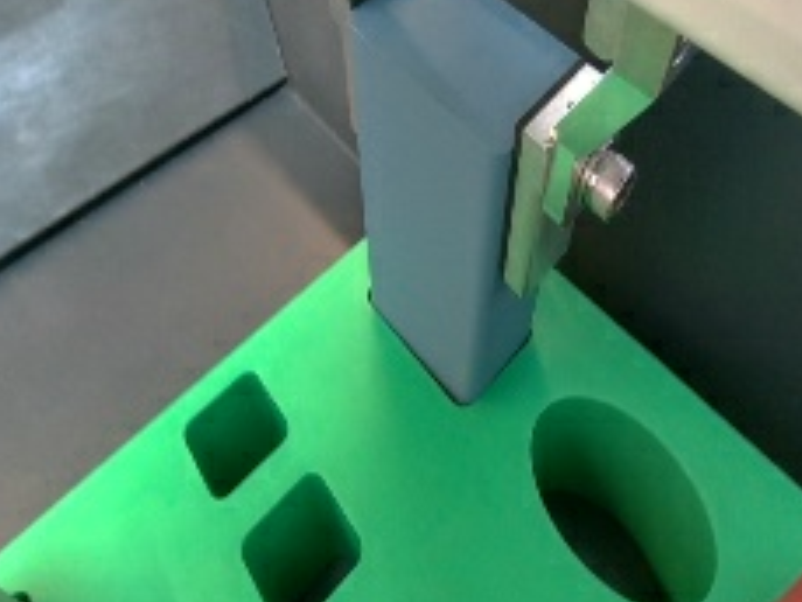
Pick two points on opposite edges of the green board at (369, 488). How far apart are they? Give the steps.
Physical size ≈ 21.2 cm
Opposite edges: (78, 488), (796, 488)
Size in pixels = 796 - 78 = 718 px
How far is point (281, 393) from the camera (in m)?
0.18
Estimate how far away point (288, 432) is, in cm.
17.3
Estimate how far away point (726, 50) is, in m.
0.07
